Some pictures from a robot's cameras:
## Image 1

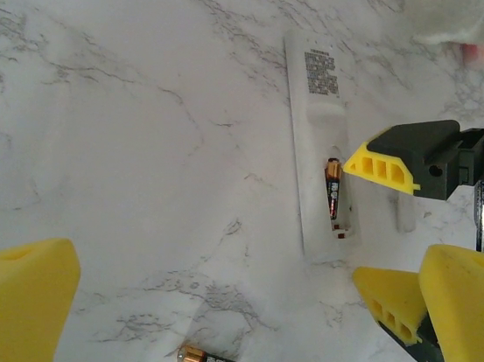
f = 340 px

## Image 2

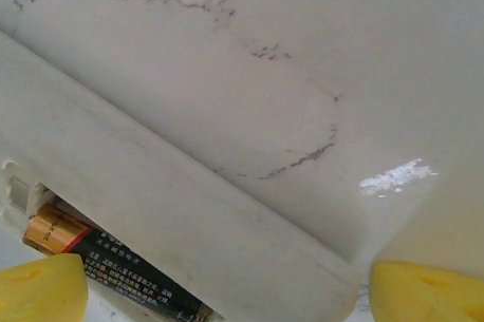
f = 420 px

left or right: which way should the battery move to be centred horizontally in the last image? right
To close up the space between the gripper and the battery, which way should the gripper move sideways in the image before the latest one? right
